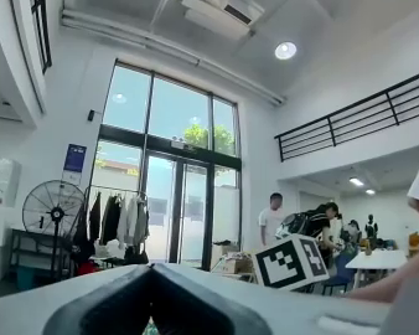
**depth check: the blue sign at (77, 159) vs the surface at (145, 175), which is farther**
The surface at (145, 175)

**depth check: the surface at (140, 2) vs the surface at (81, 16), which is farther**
The surface at (140, 2)

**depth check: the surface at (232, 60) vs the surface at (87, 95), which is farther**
The surface at (232, 60)

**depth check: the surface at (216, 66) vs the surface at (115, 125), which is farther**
The surface at (216, 66)

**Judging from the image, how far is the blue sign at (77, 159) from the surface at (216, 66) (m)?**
Roughly 3.66 m

